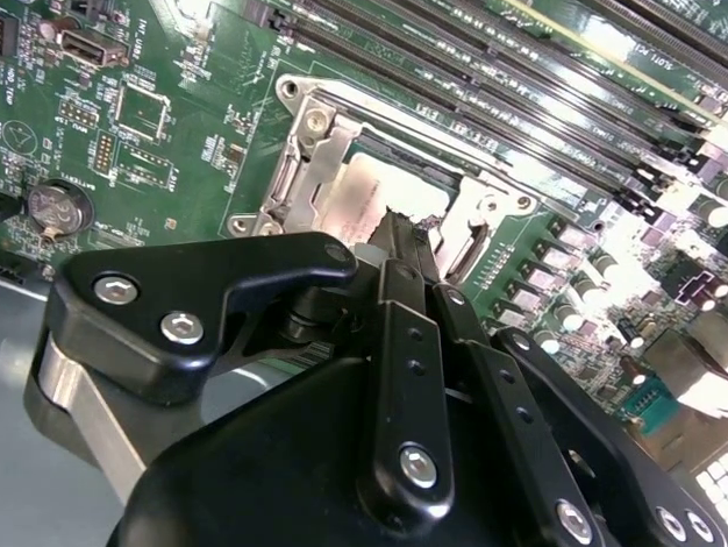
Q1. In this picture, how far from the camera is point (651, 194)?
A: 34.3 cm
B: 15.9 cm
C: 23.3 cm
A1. B

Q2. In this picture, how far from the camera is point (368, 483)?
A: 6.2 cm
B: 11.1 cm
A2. A

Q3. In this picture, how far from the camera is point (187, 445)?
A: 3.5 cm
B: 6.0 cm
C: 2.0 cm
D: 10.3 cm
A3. B

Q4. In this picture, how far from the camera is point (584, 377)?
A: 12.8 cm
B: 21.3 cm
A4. B

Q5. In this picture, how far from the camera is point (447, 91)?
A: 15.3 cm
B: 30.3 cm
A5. A

